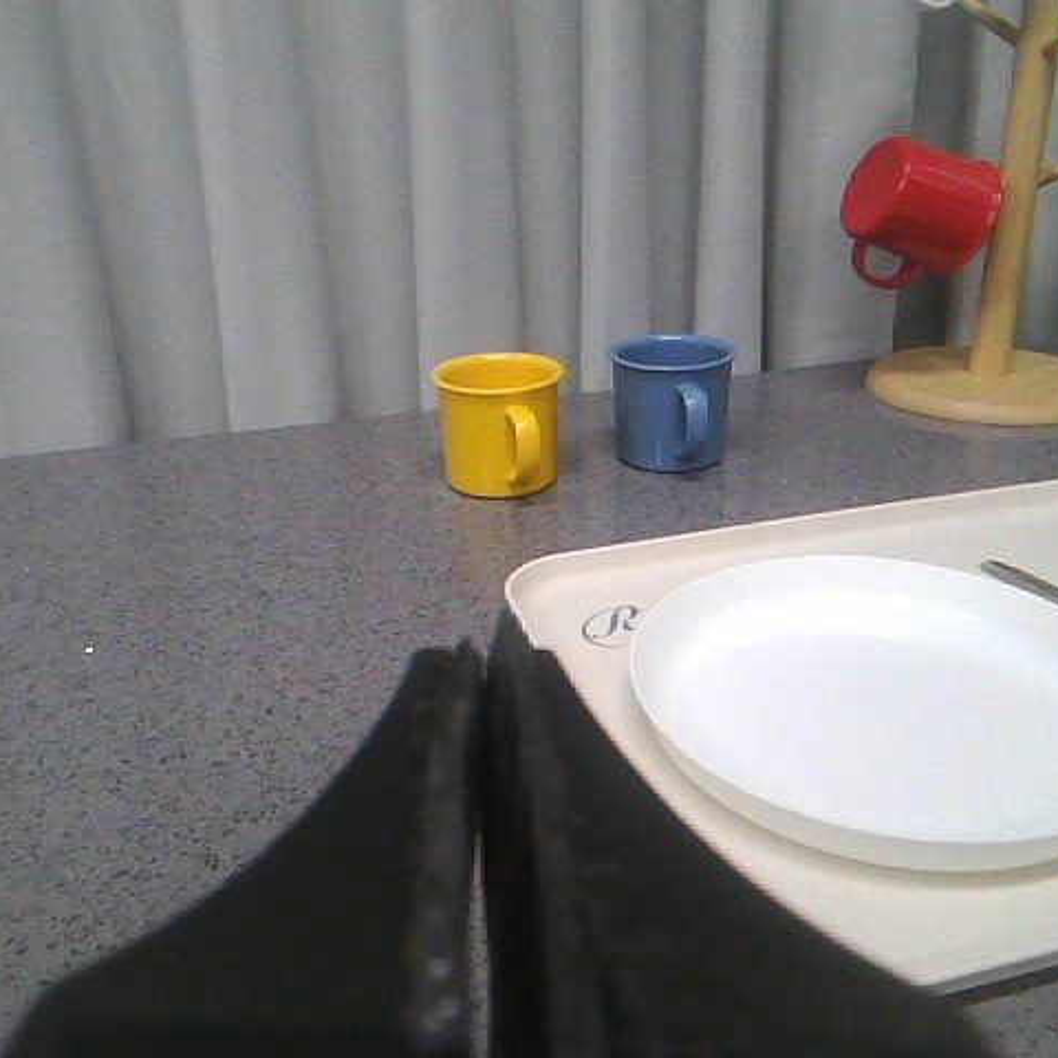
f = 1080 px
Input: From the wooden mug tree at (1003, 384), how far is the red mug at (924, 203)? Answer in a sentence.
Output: A string stretched from the wooden mug tree at (1003, 384) to the red mug at (924, 203) would measure 15.2cm.
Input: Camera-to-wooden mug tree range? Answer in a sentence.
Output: Measured from the camera, the wooden mug tree is 75.2cm away.
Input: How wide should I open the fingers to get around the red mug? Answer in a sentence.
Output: A gripper closing on the red mug needs an opening of about 9.4cm.
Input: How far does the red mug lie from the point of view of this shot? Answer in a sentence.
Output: The z-distance from the camera to the red mug is 68.2cm.
